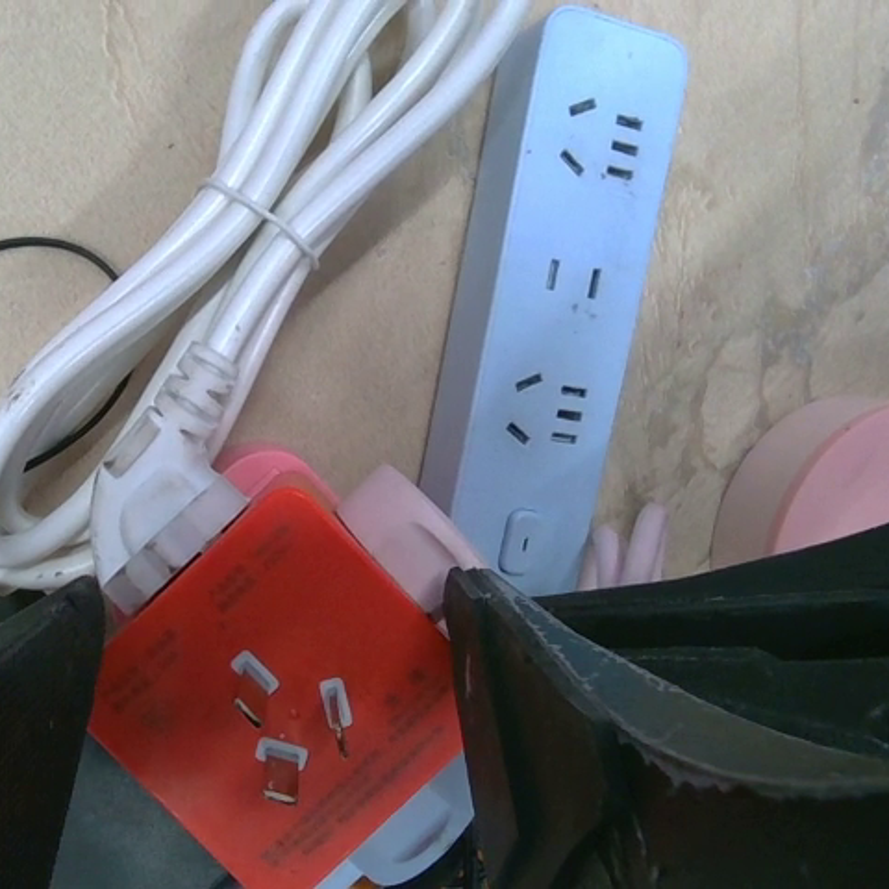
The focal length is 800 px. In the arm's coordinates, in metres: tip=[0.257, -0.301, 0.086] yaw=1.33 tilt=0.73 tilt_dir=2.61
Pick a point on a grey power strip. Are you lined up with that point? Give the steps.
Grey power strip: pixel (591, 75)
Going straight down, the gripper lands at: (286, 581)
Offset right in the picture ≈ 0.089 m
Offset up in the picture ≈ 0.110 m
Picture right, in the arm's axes = (cos(yaw), sin(yaw)) = (cos(1.33), sin(1.33)) = (0.238, 0.971)
Picture up, in the arm's axes = (-sin(yaw), cos(yaw)) = (-0.971, 0.238)
Move = offset right · picture right + offset up · picture up = 0.089 · (0.238, 0.971) + 0.110 · (-0.971, 0.238) = (-0.086, 0.113) m
Goal = tip + move = (0.257, -0.301) + (-0.086, 0.113) = (0.171, -0.188) m
Length of the move = √((-0.086)² + 0.113²) = 0.142 m
Lined up (within 0.02 m)? 0.142 ≥ 0.02, so no
